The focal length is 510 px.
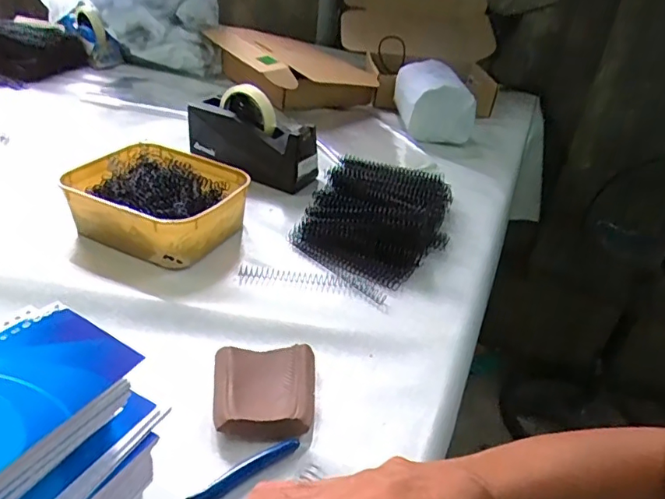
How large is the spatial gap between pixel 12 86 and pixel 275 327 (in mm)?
866

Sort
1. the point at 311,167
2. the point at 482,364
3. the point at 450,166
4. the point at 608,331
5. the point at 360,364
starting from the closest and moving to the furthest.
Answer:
the point at 360,364 < the point at 311,167 < the point at 450,166 < the point at 608,331 < the point at 482,364

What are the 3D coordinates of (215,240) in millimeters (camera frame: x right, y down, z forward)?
(-142, -11, 620)

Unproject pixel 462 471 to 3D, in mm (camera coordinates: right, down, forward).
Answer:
(72, 123, 282)

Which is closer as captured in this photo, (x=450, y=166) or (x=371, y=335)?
(x=371, y=335)

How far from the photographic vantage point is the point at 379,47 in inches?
47.94

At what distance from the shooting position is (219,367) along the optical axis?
0.457 metres

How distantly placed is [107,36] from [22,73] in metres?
0.203

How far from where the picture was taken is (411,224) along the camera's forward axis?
625 mm

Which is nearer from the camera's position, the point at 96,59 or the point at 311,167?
the point at 311,167

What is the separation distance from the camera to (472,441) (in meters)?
1.455

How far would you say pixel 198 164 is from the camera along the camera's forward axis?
698mm

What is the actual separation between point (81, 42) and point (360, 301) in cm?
98.4

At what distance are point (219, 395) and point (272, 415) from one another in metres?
0.054

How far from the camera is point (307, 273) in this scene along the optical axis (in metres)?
0.599

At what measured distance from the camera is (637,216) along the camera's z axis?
120.6 centimetres

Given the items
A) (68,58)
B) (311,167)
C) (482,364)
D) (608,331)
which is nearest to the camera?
(311,167)

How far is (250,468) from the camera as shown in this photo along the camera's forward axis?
0.392 metres

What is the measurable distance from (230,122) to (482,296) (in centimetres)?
44.6

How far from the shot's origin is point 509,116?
47.69 inches

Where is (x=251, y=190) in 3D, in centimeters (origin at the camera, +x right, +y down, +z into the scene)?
(-12.3, -8.9, 77.6)

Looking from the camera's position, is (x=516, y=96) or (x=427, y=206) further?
(x=516, y=96)

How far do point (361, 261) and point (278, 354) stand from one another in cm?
19.2
